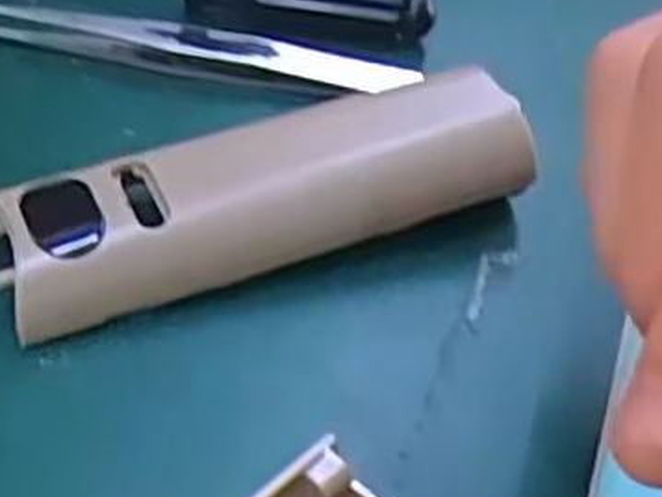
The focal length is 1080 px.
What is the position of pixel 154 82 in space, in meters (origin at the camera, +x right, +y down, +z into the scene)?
(-0.041, -0.038, 0.254)

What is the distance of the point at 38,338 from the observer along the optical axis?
191 millimetres

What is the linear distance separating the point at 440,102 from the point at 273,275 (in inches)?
1.92

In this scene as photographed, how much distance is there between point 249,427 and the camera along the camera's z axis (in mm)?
186

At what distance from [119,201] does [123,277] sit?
0.016 m

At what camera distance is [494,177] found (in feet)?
0.707

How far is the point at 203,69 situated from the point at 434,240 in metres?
0.071

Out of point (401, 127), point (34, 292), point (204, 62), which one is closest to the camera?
point (34, 292)

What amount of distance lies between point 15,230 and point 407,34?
0.114 meters

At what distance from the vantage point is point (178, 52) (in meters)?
0.249

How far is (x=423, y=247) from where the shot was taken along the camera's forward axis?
21.8 cm

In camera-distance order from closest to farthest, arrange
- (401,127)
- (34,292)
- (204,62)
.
(34,292) < (401,127) < (204,62)

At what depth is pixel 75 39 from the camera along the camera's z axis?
25.3cm

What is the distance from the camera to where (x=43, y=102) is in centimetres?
25.5

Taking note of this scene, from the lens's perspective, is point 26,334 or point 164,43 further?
point 164,43

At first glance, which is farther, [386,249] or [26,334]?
[386,249]

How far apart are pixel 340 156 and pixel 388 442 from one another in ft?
0.180

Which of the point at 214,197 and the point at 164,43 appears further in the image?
the point at 164,43

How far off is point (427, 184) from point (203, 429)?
65 mm

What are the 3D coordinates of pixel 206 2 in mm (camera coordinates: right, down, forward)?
(-30, -60, 268)

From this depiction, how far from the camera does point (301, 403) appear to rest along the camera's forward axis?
19.0 centimetres

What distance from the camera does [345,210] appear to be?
206mm

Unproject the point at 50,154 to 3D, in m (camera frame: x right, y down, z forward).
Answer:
(-0.065, -0.022, 0.254)
